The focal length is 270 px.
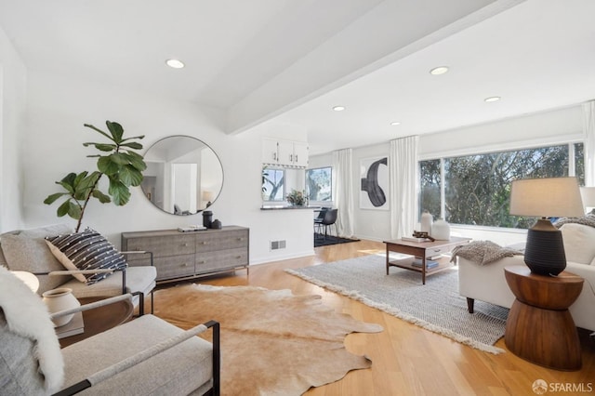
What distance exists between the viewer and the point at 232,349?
1.88 metres

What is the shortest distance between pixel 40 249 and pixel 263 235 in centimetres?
277

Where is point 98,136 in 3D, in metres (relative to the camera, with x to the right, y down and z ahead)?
(-2.36, -0.73, 3.16)

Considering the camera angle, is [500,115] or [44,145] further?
[500,115]

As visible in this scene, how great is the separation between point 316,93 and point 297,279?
232cm

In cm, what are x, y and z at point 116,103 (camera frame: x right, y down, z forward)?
(-221, -115, 328)

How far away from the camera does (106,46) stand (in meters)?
2.38

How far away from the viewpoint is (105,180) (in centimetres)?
317

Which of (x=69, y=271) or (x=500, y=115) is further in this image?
(x=500, y=115)

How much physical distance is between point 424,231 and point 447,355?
2295 millimetres

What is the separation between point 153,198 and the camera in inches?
138

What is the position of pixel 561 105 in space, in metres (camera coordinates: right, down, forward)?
(3.83, -1.34, 3.88)

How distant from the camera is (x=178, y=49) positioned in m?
2.43

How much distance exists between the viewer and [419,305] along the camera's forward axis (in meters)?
2.67

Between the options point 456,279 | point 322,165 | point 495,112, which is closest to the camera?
point 456,279

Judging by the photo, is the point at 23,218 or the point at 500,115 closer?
the point at 23,218

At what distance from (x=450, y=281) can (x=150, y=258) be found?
363 cm

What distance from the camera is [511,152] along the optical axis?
4.62m

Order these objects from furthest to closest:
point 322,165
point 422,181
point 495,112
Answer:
point 322,165 → point 422,181 → point 495,112

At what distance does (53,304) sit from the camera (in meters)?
1.28

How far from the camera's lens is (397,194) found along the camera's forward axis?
6.04 meters

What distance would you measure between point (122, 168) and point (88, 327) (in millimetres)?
1700

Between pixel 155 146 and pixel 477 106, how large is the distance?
4511mm
